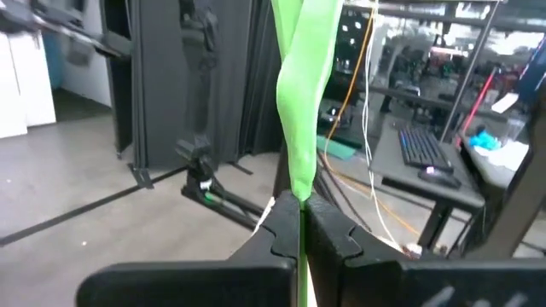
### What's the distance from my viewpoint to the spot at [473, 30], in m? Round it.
2.7

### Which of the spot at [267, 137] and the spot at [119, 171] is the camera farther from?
spot at [267, 137]

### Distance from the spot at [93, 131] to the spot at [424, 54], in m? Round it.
3.6

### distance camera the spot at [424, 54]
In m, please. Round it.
3.0

